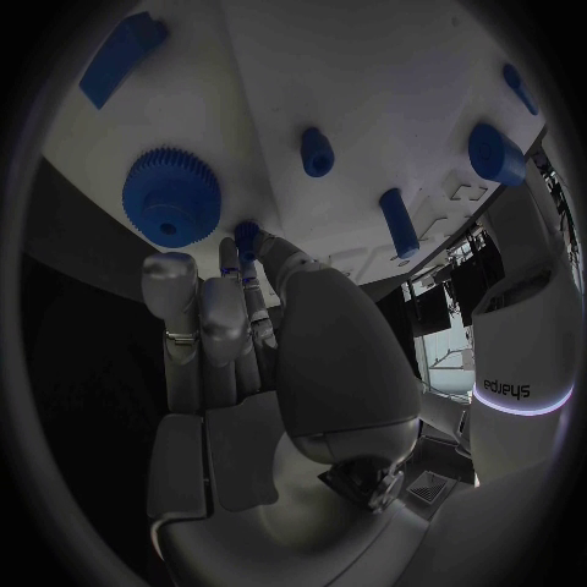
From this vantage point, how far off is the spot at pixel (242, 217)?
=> Roughly 114mm.
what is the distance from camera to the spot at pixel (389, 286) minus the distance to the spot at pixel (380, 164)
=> 375mm.
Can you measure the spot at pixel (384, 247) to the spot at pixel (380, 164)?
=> roughly 143mm
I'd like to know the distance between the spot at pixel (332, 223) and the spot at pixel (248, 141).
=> Best guess: 74mm.
